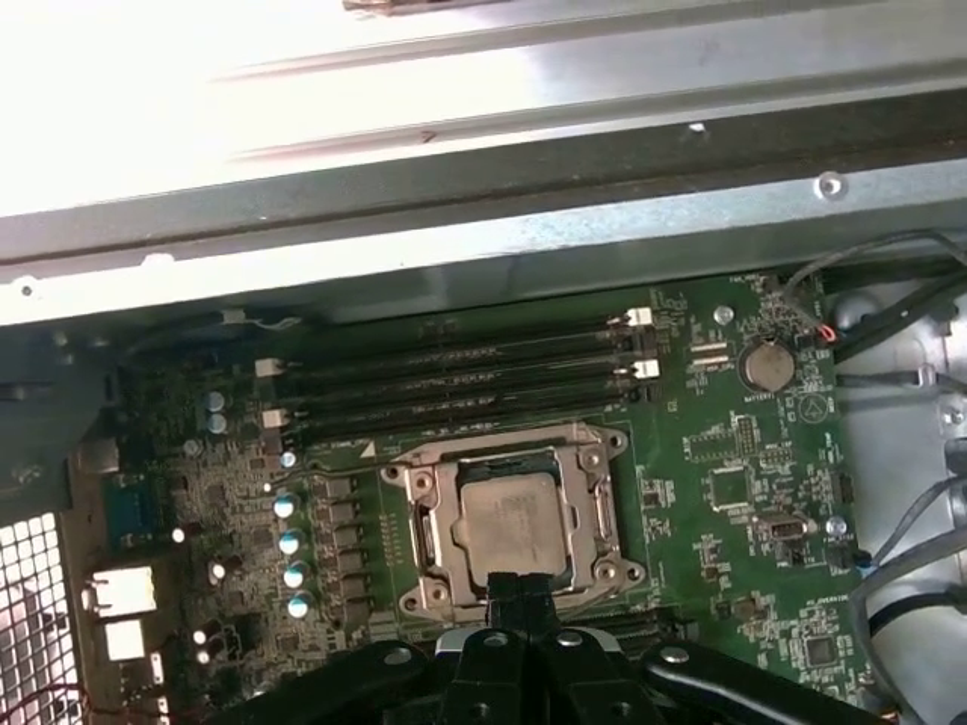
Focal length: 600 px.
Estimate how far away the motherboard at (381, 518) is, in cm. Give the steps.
Real size ≈ 30.3 cm
Edges: (112, 540), (850, 482)
Size in the image = √((850 − 112)² + (540 − 482)²) = 740 px
Distance = focal length × real size ÷ size in the image = 600 × 30.3 ÷ 740 = 24.6 cm
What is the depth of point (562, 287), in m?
0.235
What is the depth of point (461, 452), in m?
0.248
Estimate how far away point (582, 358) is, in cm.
24.8
